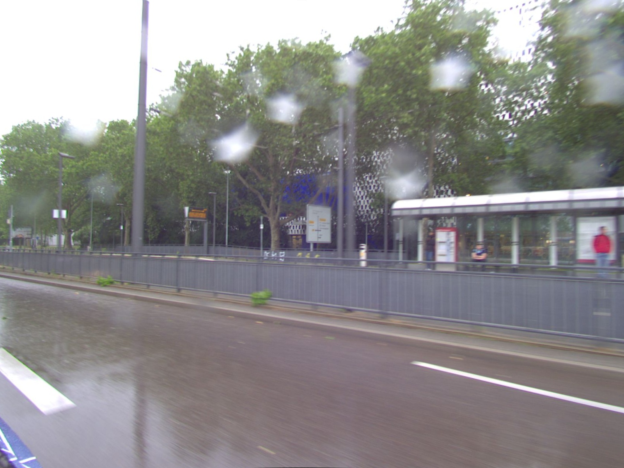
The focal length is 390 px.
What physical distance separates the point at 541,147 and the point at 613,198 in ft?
36.2

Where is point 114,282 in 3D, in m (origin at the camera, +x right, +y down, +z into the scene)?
(-6.03, 1.45, 11.75)

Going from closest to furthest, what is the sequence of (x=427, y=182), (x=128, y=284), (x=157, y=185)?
(x=128, y=284)
(x=427, y=182)
(x=157, y=185)

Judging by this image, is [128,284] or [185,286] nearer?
[185,286]

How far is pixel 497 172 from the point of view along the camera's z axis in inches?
1210

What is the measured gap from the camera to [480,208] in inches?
624

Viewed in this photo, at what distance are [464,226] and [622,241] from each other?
5.59 m

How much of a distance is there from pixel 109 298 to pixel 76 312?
4.40m

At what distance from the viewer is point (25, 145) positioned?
206 feet

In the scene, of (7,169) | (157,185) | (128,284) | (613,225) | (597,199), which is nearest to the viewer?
(128,284)

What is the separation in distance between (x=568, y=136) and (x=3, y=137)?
78.6m

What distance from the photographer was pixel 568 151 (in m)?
24.9

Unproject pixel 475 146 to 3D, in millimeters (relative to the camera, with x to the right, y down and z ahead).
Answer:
(14487, -7585, 34838)

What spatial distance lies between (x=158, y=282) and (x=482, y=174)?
92.0ft

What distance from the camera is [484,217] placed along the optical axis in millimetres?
17530

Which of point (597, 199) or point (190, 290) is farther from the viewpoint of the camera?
point (597, 199)

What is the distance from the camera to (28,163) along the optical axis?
59.3 metres

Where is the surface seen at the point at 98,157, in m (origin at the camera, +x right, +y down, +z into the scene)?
(-27.62, -9.61, 49.69)

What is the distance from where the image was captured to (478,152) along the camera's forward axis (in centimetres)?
3474

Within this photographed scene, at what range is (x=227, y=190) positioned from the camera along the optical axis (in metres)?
48.5

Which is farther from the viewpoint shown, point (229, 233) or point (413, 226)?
point (229, 233)

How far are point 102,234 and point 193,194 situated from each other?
50638mm

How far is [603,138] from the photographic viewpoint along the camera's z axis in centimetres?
2641
